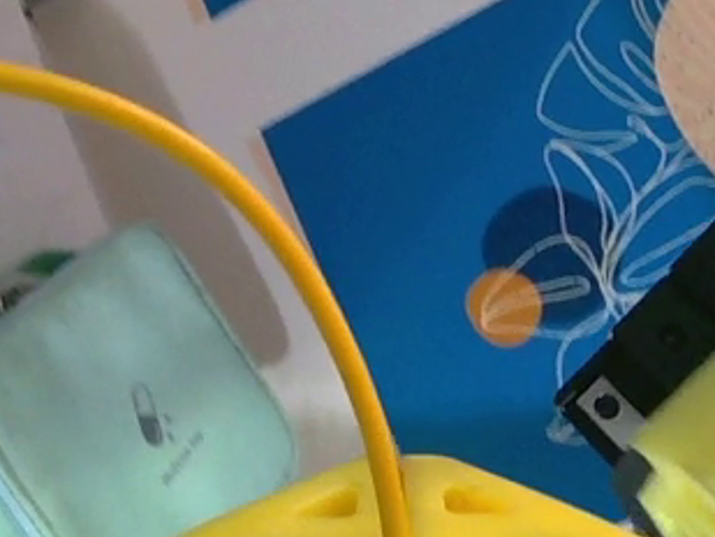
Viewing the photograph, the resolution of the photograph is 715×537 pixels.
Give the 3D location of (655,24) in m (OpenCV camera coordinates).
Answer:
(0.232, -0.189, 0.684)

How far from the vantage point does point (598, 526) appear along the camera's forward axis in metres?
0.077

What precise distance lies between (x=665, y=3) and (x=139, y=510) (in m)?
0.517

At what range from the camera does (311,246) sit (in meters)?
0.796

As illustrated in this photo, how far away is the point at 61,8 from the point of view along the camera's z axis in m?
0.858

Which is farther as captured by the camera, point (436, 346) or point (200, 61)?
point (200, 61)

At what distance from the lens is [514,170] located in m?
0.731

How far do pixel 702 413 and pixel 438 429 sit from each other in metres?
0.641

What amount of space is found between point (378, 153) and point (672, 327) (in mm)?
578

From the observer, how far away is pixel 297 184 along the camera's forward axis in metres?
0.795

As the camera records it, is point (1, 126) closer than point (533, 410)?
Yes

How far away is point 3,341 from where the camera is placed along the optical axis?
48.4 centimetres

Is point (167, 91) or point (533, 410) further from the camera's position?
point (167, 91)

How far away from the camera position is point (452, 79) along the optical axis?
2.433 feet

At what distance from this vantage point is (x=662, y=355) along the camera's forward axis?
0.204 m

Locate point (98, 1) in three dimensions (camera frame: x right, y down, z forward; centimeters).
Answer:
(-24.5, -25.3, 84.5)

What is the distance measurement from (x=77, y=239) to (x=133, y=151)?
14.8cm

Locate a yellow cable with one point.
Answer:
(227,193)
